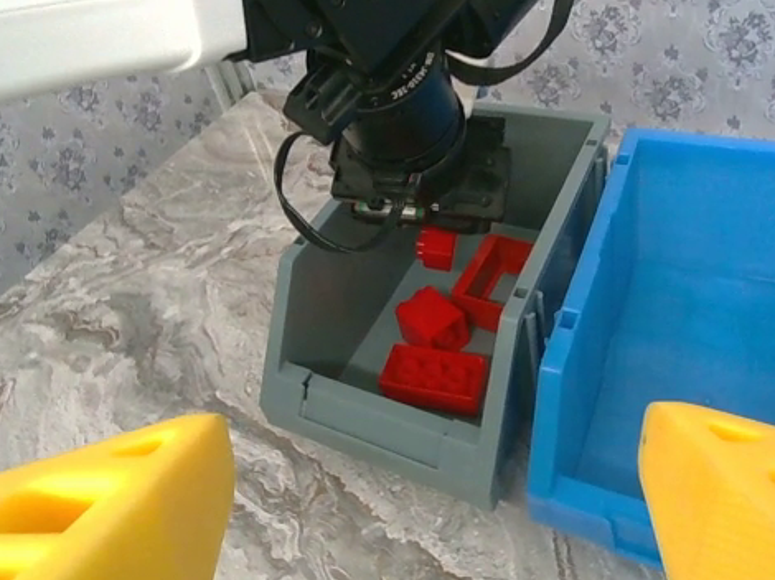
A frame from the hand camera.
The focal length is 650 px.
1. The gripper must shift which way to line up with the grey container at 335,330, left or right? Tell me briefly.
Going by the photo, left.
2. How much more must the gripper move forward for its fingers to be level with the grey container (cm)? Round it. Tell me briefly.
The grey container: 28 cm.
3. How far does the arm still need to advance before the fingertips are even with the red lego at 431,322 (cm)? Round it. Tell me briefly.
Roughly 29 cm ahead of the tips.
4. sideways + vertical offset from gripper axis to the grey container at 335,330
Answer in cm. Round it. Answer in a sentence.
It's 6 cm left and 19 cm down in the gripper's frame.
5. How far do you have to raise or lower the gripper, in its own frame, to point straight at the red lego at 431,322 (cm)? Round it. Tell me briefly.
Shift 19 cm down.
